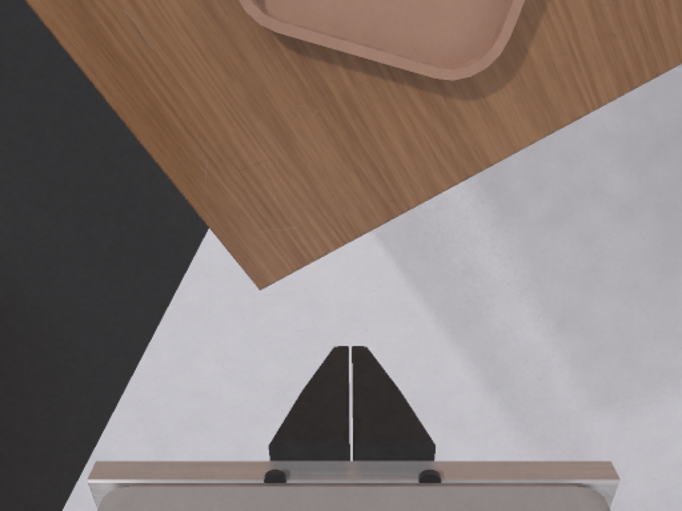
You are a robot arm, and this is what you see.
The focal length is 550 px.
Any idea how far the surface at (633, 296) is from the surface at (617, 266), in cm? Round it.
11
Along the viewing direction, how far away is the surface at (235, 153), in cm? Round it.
31
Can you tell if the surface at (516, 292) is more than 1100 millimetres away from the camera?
Yes
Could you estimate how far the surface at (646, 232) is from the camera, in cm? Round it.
136
